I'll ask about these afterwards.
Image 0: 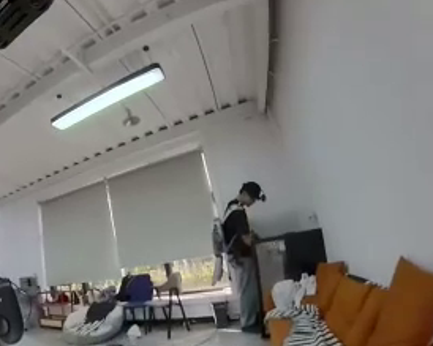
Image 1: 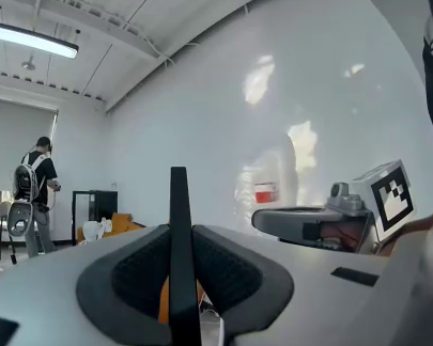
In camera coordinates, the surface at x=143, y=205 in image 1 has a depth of 1.95 meters.
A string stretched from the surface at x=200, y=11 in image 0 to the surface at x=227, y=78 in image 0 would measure 1.27 meters.
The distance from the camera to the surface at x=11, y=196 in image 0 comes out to 3.88 meters.
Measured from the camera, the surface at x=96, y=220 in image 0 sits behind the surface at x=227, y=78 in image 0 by 0.78 meters.
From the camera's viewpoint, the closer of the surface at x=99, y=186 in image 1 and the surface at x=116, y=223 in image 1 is the surface at x=116, y=223 in image 1.
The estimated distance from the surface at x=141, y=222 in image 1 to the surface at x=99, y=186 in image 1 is 1.53 meters.
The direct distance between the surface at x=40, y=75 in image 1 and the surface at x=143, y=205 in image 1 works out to 2.85 meters.
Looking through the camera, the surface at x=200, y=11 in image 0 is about 1.79 meters away.
